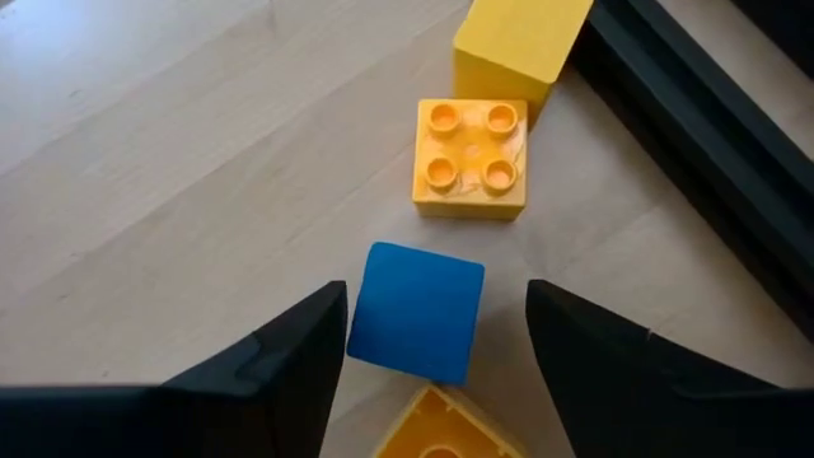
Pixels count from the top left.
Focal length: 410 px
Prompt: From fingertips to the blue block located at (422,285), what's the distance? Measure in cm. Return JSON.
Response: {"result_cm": 1}

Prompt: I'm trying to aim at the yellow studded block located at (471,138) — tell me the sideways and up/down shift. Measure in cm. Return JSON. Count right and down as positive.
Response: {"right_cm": 1, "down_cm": -4}

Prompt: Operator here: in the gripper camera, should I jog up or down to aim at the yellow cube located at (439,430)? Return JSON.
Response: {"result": "down"}

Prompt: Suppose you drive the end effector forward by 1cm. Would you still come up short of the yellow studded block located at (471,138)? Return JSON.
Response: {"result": true}

